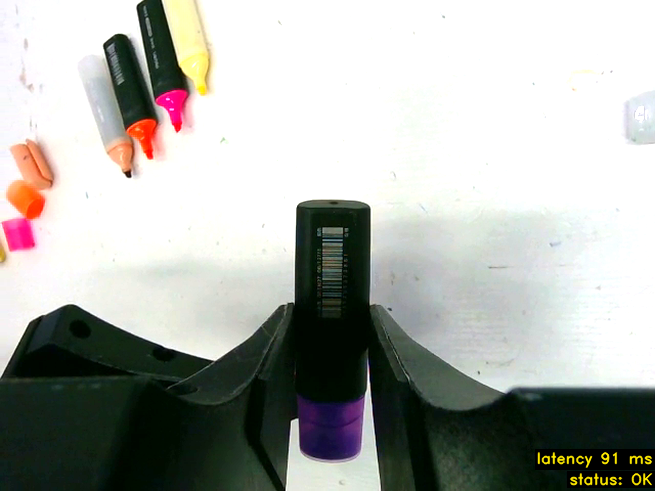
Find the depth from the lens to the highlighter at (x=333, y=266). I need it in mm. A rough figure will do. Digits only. 129
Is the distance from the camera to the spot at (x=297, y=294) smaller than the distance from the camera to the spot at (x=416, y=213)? yes
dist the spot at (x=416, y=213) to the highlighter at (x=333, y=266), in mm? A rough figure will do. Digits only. 132
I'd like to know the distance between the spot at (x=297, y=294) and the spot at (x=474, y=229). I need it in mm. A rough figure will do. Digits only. 141
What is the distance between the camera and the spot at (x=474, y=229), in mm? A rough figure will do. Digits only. 235
